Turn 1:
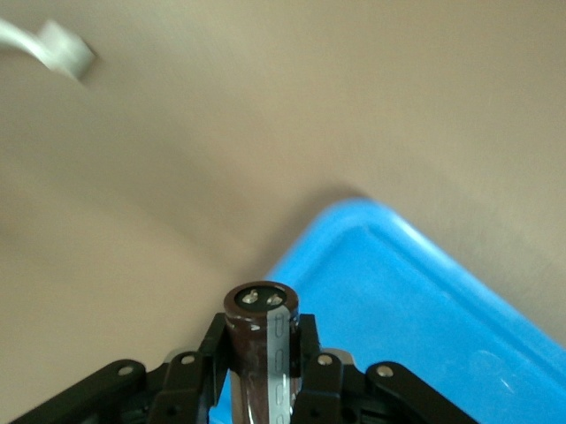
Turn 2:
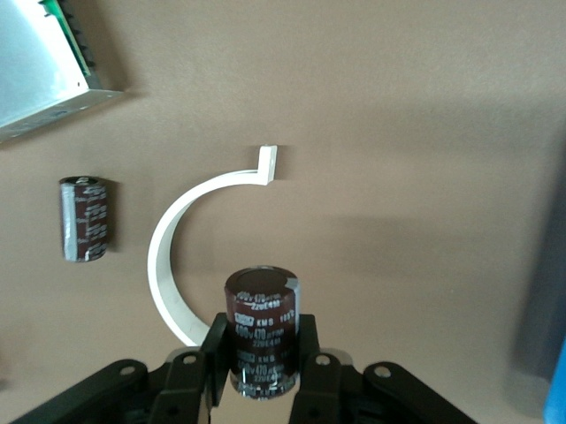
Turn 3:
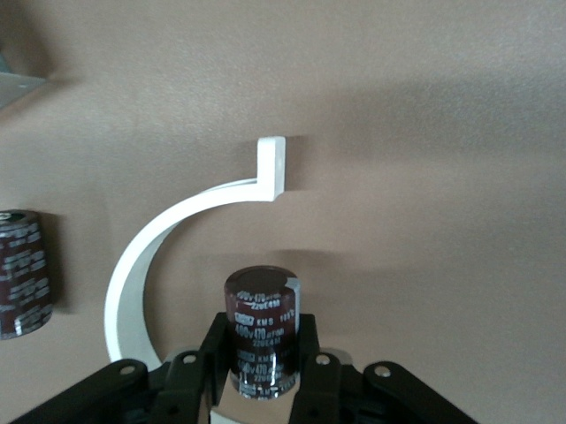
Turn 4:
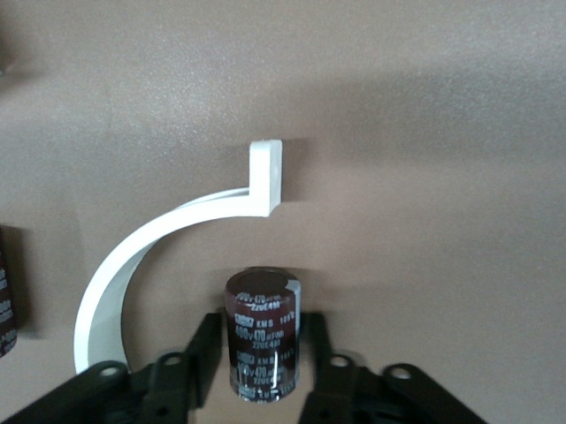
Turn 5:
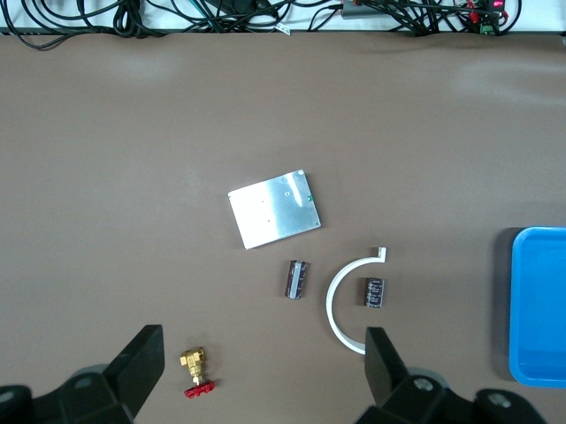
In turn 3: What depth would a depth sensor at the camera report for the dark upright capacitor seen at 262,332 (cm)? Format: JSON {"value_cm": 12.8}
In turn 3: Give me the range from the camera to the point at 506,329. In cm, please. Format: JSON {"value_cm": 16.9}
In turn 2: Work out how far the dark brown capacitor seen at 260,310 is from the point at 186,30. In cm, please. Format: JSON {"value_cm": 19.6}
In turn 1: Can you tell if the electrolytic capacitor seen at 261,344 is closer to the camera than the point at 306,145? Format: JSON {"value": true}
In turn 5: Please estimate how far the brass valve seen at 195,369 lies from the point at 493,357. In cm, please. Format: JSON {"value_cm": 51.6}
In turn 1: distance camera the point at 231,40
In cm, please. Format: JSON {"value_cm": 23.3}
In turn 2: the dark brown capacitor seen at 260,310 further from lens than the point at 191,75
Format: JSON {"value": false}
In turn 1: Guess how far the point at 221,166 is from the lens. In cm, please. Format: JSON {"value_cm": 25.2}
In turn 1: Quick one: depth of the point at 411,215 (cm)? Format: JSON {"value_cm": 24.7}
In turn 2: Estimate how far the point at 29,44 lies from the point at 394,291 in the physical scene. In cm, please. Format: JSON {"value_cm": 29.4}
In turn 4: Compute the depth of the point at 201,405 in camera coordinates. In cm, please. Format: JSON {"value_cm": 12.7}
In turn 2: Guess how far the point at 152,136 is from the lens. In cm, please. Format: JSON {"value_cm": 25.1}
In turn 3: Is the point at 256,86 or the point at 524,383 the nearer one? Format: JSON {"value": "point at 256,86"}
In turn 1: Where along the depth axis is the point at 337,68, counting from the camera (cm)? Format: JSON {"value_cm": 23.1}
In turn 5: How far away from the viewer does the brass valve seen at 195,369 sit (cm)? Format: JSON {"value_cm": 58.5}
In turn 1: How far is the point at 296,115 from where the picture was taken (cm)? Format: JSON {"value_cm": 24.0}
